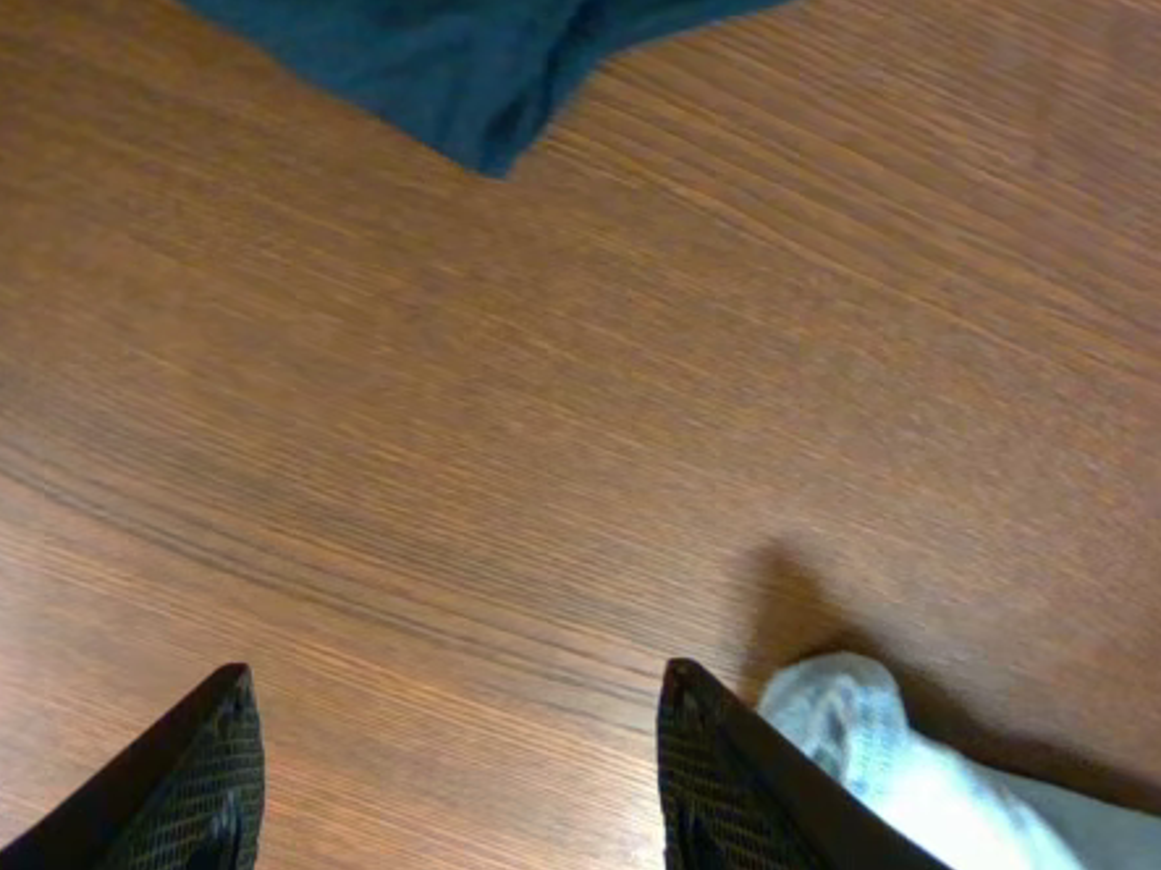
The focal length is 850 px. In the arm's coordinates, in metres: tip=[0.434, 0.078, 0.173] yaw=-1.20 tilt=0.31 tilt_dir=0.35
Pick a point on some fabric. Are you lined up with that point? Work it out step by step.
Fabric: at (454, 27)
Going straight down, the gripper lands at: (462, 428)
Offset right in the picture ≈ -0.003 m
Offset up in the picture ≈ 0.112 m
Picture right, in the arm's axes = (cos(yaw), sin(yaw)) = (cos(-1.20), sin(-1.20)) = (0.362, -0.932)
Picture up, in the arm's axes = (-sin(yaw), cos(yaw)) = (0.932, 0.362)
Move = offset right × picture right + offset up × picture up = -0.003 × (0.362, -0.932) + 0.112 × (0.932, 0.362) = (0.103, 0.043) m
Target = tip + move = (0.434, 0.078) + (0.103, 0.043) = (0.537, 0.121) m
Length of the move = √(0.103² + 0.043²) = 0.112 m
Lined up (within 0.02 m)? 0.112 ≥ 0.02, so no
